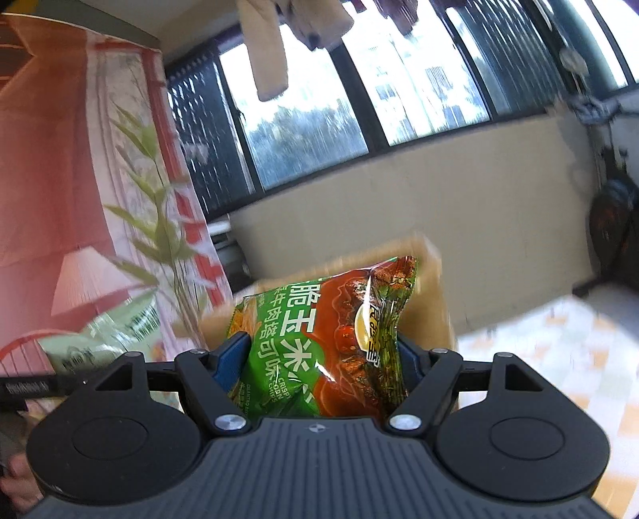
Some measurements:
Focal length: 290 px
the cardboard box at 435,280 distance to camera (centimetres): 26
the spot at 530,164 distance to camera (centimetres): 125
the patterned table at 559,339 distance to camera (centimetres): 37
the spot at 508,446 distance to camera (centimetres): 4
